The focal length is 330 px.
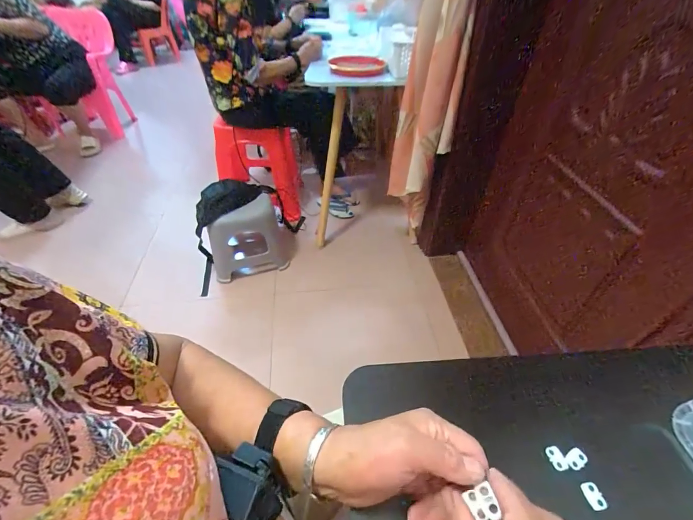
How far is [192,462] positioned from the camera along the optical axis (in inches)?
8.40

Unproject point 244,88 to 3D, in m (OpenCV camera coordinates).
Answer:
(-0.398, -0.669, 1.299)

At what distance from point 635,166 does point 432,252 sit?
78.0 centimetres

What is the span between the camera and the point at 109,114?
2.219m

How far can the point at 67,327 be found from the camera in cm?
21.0

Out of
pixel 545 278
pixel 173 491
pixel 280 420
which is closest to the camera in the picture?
pixel 173 491

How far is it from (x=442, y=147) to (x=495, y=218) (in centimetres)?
41.2

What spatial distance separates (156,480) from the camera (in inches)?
7.49

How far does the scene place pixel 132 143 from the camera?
2380 mm

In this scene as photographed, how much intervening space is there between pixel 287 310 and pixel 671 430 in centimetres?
132.3

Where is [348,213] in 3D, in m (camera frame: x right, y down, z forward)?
(0.010, -0.253, 1.810)

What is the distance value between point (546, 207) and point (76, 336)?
1430 mm

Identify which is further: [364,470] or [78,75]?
[78,75]

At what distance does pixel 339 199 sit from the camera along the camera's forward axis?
185.8cm

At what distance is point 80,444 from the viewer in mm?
172

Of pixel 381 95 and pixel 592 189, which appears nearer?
pixel 592 189

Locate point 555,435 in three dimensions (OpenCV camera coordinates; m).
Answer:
(0.194, 0.163, 0.309)

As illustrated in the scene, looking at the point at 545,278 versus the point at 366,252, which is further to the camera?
the point at 366,252

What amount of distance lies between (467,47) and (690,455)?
0.994 m

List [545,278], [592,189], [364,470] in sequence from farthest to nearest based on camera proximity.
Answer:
[545,278]
[592,189]
[364,470]

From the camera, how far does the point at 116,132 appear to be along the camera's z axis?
7.641 ft

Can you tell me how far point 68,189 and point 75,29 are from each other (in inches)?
44.27

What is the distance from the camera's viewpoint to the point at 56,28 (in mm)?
1931
